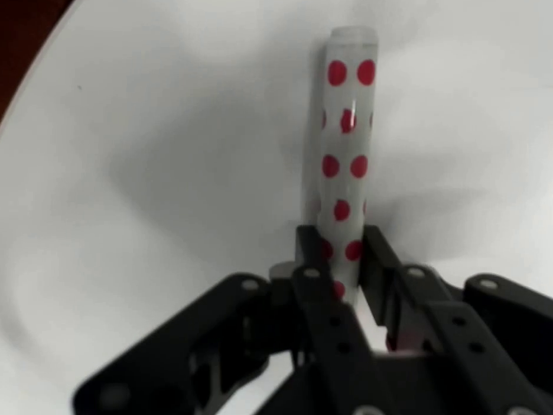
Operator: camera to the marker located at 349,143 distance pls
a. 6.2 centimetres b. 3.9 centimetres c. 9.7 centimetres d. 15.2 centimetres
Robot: d.
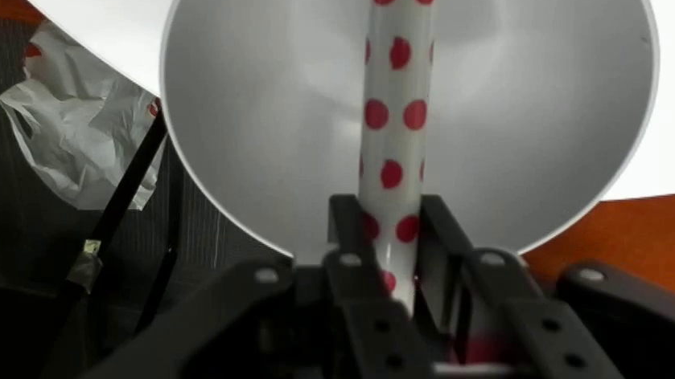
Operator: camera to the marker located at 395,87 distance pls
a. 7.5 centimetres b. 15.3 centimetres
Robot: b.
